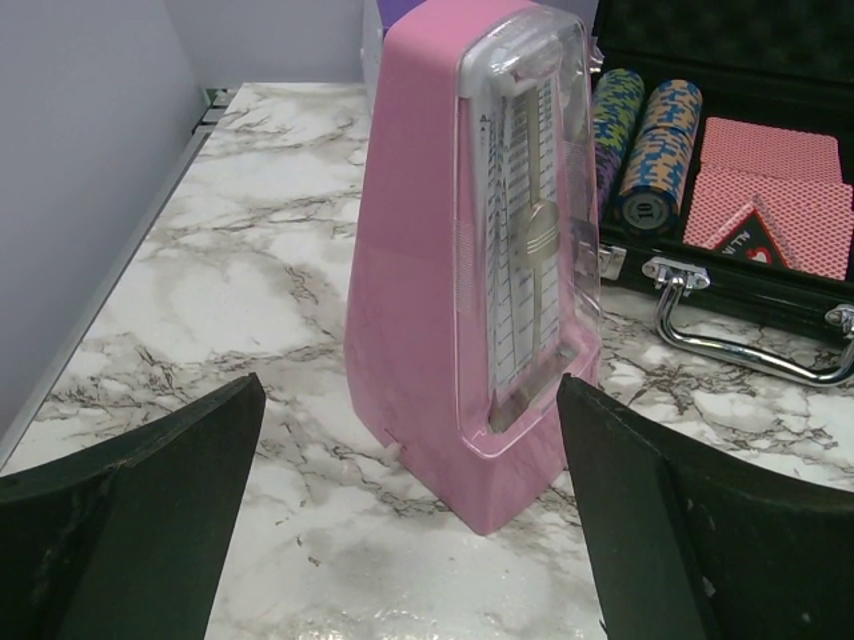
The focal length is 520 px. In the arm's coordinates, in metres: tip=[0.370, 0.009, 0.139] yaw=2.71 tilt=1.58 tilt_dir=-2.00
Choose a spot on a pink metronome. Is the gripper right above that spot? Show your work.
Pink metronome: pixel (410, 387)
Where the gripper would land: (426, 537)
Error right in the image ~ -0.004 m
Error up in the image ~ 0.037 m
Image right, in the arm's axes = (cos(yaw), sin(yaw)) = (cos(2.71), sin(2.71)) = (-0.908, 0.418)
Image up, in the arm's axes = (-sin(yaw), cos(yaw)) = (-0.418, -0.908)
Move = error right * image right + error up * image up = -0.004 * (-0.908, 0.418) + 0.037 * (-0.418, -0.908) = (-0.012, -0.035) m
Target = tip + move = (0.370, 0.009) + (-0.012, -0.035) = (0.358, -0.026) m
Distance to move = sqrt((-0.012)**2 + (-0.035)**2) = 0.037 m
Lined up (within 0.02 m)? 0.037 >= 0.02, so no
